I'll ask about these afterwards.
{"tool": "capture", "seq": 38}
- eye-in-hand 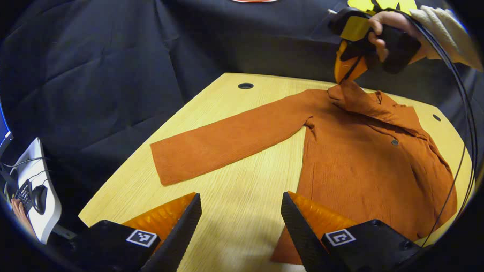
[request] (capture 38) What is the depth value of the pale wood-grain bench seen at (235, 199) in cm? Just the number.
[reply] 23.5
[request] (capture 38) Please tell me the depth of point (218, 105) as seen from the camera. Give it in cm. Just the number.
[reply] 46.2
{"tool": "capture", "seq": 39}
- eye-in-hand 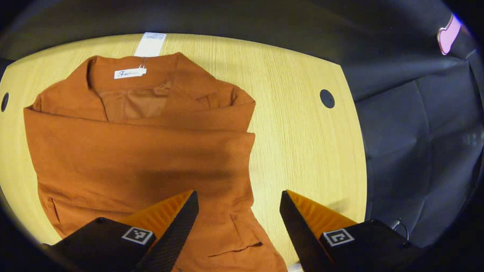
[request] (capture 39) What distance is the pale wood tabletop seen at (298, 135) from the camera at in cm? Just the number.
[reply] 32.5
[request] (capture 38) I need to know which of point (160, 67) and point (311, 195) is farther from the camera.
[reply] point (160, 67)
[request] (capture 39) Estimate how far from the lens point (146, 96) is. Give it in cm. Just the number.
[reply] 22.8
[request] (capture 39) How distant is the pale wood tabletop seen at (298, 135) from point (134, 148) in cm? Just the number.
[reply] 28.7
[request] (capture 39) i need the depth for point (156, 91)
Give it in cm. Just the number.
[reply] 23.5
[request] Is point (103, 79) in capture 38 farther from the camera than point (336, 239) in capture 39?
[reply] Yes
